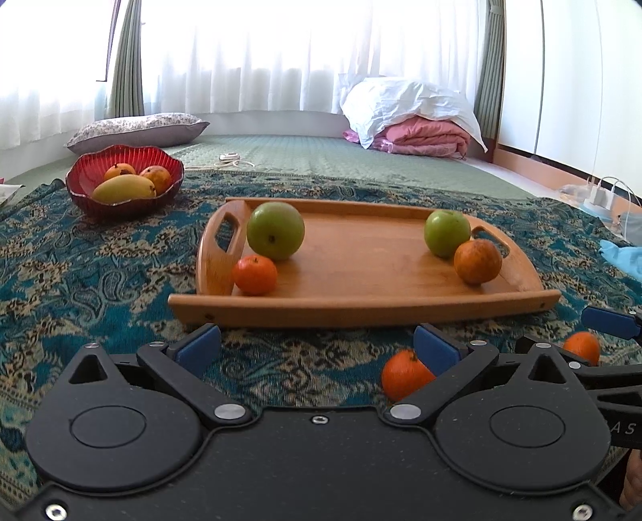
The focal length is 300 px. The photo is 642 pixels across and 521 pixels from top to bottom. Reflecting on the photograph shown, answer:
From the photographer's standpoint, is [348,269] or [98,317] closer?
[98,317]

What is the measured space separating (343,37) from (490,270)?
5.390 feet

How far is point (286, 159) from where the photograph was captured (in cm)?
90.3

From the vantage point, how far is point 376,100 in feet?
4.213

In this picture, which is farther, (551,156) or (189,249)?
(551,156)

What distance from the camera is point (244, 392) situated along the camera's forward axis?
0.162 m

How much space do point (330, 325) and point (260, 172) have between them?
51.3 cm

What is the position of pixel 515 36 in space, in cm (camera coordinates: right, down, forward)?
(113.3, -125.3, 109.5)

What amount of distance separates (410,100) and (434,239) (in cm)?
123.4

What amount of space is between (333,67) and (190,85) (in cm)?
81.2

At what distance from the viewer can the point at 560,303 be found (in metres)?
0.266

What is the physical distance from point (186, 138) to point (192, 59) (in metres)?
0.606

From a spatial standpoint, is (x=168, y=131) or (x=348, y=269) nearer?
(x=348, y=269)

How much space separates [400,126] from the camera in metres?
1.282

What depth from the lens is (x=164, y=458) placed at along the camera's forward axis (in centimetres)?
4.1

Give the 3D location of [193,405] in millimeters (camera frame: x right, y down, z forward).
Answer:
(-31, 37, 61)

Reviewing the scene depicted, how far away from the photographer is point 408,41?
4.571 feet

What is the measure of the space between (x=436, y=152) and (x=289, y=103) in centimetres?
83.8

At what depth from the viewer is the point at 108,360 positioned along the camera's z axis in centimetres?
7.1

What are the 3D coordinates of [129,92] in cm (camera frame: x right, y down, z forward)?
(-103.1, -87.5, 121.5)

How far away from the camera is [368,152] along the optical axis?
4.039 ft

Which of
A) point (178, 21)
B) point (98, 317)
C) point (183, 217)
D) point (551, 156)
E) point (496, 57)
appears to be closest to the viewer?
point (98, 317)

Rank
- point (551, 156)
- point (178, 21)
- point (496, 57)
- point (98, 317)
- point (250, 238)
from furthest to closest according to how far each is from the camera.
point (496, 57), point (178, 21), point (551, 156), point (250, 238), point (98, 317)
